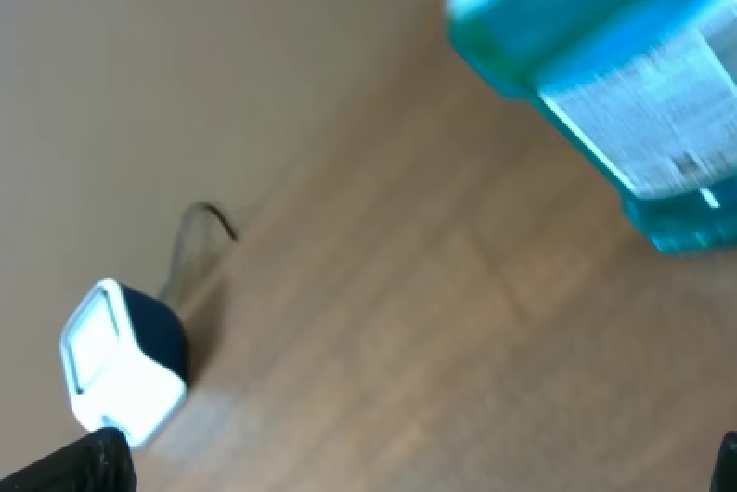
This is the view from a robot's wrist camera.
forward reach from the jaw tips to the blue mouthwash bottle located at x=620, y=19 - 3.5in
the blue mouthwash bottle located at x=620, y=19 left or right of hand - right
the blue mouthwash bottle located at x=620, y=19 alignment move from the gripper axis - 1.9in right / 2.3in up
